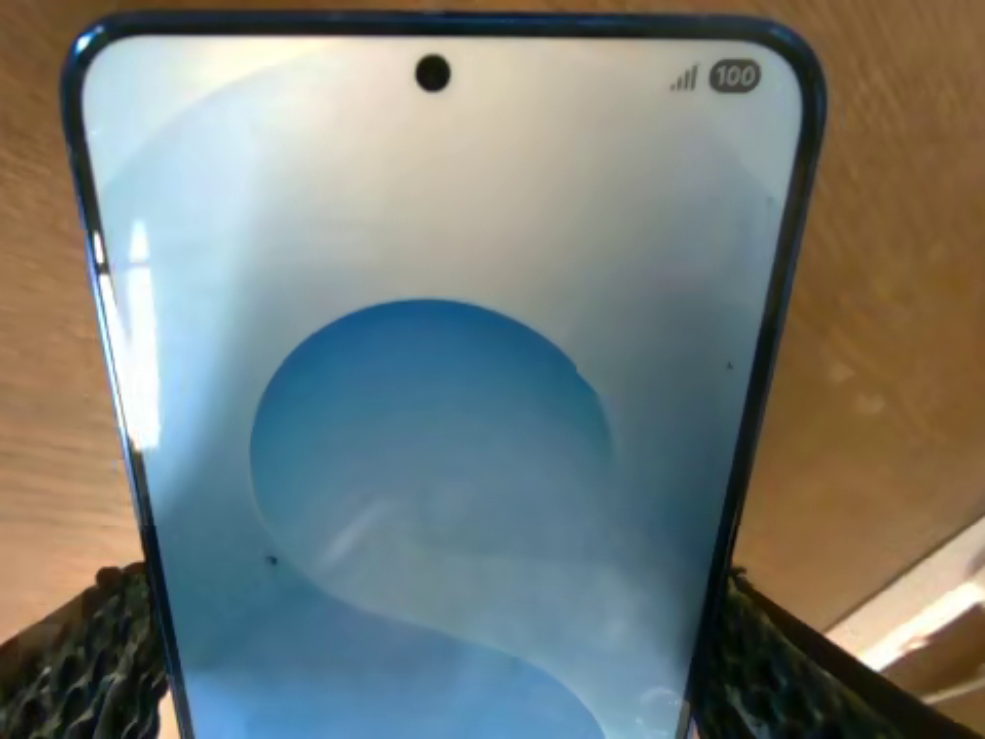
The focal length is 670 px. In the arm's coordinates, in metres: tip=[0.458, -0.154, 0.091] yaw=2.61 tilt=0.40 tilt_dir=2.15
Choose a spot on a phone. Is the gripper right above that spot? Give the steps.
Phone: at (442, 216)
Going straight down, the gripper lands at: (440, 606)
Error right in the image ≈ 0.004 m
Error up in the image ≈ 0.055 m
Image right, in the arm's axes = (cos(yaw), sin(yaw)) = (cos(2.61), sin(2.61)) = (-0.862, 0.507)
Image up, in the arm's axes = (-sin(yaw), cos(yaw)) = (-0.507, -0.862)
Move = error right × image right + error up × image up = 0.004 × (-0.862, 0.507) + 0.055 × (-0.507, -0.862) = (-0.031, -0.045) m
New position = tip + move = (0.458, -0.154) + (-0.031, -0.045) = (0.427, -0.199) m
Length of the move = √((-0.031)² + (-0.045)²) = 0.055 m
Lined up (within 0.02 m)? 0.055 ≥ 0.02, so no
